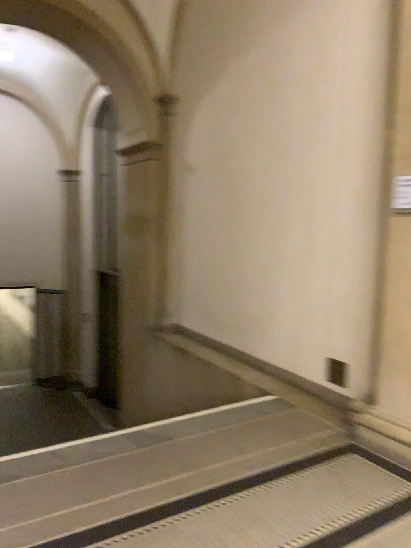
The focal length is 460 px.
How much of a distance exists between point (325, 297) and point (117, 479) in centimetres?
222

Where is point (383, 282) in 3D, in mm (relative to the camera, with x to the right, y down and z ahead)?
(1257, 72, 3246)

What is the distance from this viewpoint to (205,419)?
3465 mm

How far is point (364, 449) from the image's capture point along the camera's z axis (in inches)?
120

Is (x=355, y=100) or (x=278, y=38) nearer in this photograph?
(x=355, y=100)

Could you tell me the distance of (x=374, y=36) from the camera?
11.2 feet

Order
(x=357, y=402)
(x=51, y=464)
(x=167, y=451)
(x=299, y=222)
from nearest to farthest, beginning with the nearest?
(x=51, y=464), (x=167, y=451), (x=357, y=402), (x=299, y=222)

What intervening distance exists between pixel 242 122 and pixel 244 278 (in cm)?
168

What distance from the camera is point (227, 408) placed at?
12.0 feet

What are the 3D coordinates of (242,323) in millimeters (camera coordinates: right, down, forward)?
(386, 552, 4957)

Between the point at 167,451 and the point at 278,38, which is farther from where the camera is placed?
the point at 278,38

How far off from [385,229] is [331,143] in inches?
38.8

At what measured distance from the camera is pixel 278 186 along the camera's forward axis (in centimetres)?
440

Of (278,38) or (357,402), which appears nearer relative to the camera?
(357,402)

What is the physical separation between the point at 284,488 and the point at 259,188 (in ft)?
9.60

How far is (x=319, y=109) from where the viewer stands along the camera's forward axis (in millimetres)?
3914

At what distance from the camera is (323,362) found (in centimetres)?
395

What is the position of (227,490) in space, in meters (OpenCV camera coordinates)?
(0.11, 1.22, 2.55)

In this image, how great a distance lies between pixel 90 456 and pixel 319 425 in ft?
5.46

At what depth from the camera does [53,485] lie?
2.55 meters

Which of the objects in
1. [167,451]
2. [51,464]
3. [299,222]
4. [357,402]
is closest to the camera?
[51,464]

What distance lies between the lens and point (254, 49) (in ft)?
15.6

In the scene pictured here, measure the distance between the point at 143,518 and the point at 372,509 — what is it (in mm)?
1194
